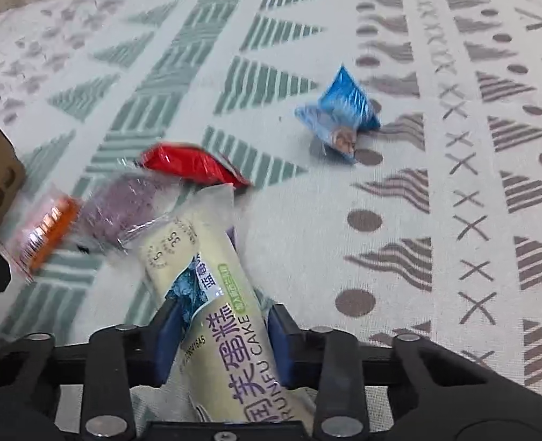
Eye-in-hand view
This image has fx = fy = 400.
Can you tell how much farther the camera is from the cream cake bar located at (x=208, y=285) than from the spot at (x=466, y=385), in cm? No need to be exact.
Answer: 7 cm
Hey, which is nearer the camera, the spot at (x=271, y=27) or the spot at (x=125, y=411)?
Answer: the spot at (x=125, y=411)
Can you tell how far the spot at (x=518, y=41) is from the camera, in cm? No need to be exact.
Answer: 27 cm
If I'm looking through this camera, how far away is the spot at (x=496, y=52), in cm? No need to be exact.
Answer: 26 cm
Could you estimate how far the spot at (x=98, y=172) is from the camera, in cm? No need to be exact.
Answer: 26 cm
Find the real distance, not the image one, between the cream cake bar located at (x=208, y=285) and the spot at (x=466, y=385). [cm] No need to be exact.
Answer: 9 cm
